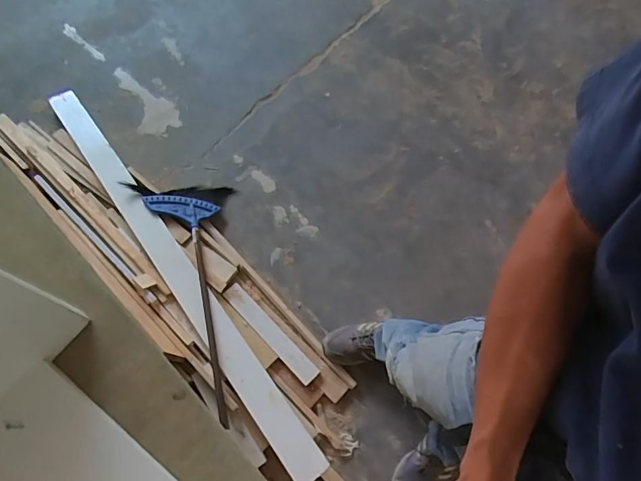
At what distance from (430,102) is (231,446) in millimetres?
1442

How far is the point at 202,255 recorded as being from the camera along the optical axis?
1.312m

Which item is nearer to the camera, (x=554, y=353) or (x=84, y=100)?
(x=554, y=353)

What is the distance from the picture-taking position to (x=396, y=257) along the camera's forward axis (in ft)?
4.561

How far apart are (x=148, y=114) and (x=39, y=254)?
3.825 feet

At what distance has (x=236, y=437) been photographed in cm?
110.8

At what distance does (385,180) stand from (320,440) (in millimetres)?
846

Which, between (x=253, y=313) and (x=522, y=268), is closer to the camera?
(x=522, y=268)

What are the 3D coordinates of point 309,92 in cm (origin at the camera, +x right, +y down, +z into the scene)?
(-4.1, -54.7, 158.8)

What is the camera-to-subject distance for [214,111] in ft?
5.253

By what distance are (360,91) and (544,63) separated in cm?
70.8

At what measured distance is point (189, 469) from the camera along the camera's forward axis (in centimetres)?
44.7

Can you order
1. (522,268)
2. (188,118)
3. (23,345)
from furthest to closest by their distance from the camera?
(188,118)
(23,345)
(522,268)

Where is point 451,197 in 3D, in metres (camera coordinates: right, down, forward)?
(0.441, -0.145, 1.452)

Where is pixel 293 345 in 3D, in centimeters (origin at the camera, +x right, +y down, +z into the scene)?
(-7.6, 30.0, 123.0)

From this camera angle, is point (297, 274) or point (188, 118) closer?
point (297, 274)

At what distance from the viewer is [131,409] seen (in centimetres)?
47.0

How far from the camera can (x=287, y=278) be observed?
1342 millimetres

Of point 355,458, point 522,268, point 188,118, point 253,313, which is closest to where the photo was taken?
point 522,268

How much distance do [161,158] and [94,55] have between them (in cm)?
59.5

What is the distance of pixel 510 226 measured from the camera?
139.9cm

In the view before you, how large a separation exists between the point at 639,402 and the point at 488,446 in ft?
0.403

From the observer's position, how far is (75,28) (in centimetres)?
173.1
